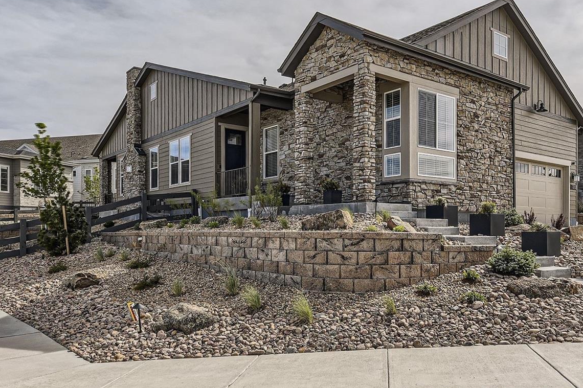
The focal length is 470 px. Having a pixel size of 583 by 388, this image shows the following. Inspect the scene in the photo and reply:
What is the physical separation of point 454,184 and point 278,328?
7.81m

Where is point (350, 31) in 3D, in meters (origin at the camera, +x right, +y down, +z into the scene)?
(1.38, -3.82, 10.84)

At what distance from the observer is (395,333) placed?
218 inches

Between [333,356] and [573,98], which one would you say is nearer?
[333,356]

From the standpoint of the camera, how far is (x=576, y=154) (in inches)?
655

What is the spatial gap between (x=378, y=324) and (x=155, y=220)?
36.6ft

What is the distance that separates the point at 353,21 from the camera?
11.9m

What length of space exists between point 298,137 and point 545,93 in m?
9.52

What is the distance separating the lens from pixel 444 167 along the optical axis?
12.0 m

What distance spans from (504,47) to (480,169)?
15.5 feet

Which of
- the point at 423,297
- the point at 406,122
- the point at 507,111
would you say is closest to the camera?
the point at 423,297

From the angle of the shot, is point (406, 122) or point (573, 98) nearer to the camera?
point (406, 122)

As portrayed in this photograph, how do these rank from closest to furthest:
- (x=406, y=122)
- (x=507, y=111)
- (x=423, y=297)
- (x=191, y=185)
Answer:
(x=423, y=297) < (x=406, y=122) < (x=507, y=111) < (x=191, y=185)

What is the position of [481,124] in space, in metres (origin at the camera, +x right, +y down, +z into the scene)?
(5.50, -2.00, 13.18)

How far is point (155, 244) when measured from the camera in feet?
37.7

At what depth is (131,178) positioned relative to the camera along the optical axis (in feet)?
70.2

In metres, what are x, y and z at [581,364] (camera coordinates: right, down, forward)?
(2.62, 1.54, 4.14)

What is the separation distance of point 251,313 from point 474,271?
3312mm

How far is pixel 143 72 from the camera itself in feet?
67.3

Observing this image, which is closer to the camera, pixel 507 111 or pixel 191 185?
pixel 507 111

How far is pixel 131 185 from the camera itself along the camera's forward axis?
21.4m

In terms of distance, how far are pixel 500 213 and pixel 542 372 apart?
24.5 feet

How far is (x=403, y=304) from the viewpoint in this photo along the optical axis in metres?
6.22
